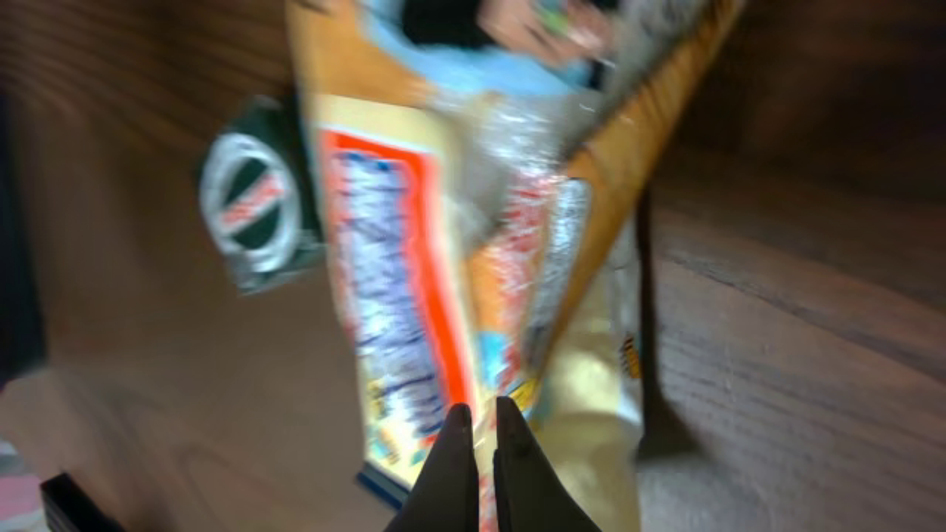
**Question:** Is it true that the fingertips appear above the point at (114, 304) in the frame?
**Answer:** No.

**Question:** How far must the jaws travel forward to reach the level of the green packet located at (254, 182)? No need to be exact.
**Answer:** 108 mm or so.

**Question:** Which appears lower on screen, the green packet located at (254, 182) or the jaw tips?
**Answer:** The jaw tips are lower in the image.

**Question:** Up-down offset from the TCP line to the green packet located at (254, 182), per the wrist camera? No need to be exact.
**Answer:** Looks like 23 mm up.

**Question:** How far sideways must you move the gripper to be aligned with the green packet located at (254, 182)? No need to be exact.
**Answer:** It's 83 mm left.

